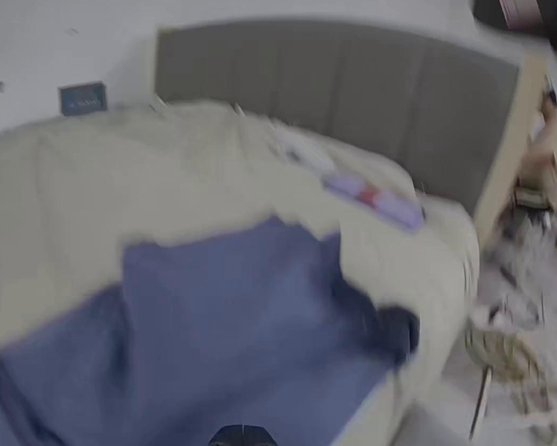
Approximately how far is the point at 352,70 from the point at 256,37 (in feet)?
0.877

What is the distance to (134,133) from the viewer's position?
51.2 cm

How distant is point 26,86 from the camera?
749 mm

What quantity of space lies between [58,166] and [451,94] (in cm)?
60.9

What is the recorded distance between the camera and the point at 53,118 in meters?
0.670

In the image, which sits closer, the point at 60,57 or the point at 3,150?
the point at 3,150

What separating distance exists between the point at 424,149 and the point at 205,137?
14.96 inches

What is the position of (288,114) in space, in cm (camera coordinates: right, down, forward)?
(2.5, -24.2, 65.5)

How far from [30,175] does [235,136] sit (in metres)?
0.355

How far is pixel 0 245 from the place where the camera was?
0.647 feet

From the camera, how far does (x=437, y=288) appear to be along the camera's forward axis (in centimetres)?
30.8

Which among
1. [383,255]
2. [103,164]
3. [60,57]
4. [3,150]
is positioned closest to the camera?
[383,255]

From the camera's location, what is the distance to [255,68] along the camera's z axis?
68.1cm

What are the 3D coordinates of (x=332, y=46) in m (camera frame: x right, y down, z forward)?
(0.113, -0.357, 0.548)

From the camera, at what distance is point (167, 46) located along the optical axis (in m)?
0.885

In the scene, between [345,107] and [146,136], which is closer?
[146,136]

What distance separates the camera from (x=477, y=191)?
1.443 ft

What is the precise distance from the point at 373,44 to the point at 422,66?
0.099m

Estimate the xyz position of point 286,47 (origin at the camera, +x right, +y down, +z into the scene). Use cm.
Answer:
(2.6, -39.2, 61.4)

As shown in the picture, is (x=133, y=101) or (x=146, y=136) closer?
(x=146, y=136)

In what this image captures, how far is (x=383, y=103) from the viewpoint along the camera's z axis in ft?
1.703

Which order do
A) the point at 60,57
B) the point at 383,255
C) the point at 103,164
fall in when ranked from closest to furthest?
1. the point at 383,255
2. the point at 103,164
3. the point at 60,57

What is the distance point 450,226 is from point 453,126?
0.559 ft
